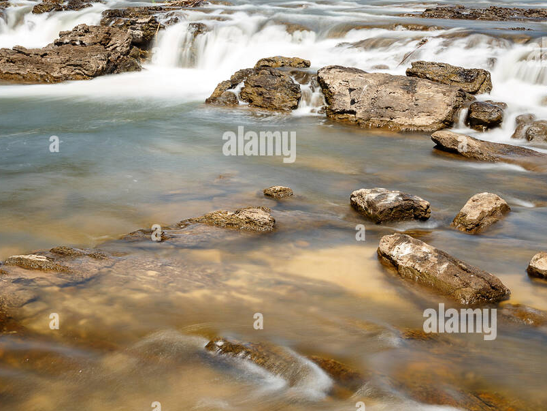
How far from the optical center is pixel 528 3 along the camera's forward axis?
1993 centimetres

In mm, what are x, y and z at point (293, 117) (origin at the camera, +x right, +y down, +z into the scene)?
(333, -1465, 10116)

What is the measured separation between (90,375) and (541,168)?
241 inches

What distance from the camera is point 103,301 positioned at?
12.3ft

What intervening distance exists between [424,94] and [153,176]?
4.65 metres

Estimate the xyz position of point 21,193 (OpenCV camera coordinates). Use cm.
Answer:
(-257, -12, 615)

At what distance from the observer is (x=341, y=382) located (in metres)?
3.10

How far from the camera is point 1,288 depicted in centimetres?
375

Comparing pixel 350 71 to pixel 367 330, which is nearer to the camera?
pixel 367 330

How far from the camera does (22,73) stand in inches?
493

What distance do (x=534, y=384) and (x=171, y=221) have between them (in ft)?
10.9

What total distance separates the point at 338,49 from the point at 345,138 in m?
4.66

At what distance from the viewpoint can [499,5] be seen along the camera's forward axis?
1908cm

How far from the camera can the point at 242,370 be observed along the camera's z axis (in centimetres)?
318

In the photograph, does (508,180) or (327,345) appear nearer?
(327,345)

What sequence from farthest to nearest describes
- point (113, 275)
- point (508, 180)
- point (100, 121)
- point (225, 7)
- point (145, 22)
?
point (225, 7), point (145, 22), point (100, 121), point (508, 180), point (113, 275)

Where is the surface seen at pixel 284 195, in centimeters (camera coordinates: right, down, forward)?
(10, -10, 614)

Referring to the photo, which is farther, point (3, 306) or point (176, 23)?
point (176, 23)

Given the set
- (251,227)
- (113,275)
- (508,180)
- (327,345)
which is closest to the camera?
(327,345)

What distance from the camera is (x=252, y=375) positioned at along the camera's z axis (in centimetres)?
314

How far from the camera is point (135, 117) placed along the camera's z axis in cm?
1000

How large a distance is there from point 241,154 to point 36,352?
5.04 metres

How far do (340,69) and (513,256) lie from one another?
607 cm
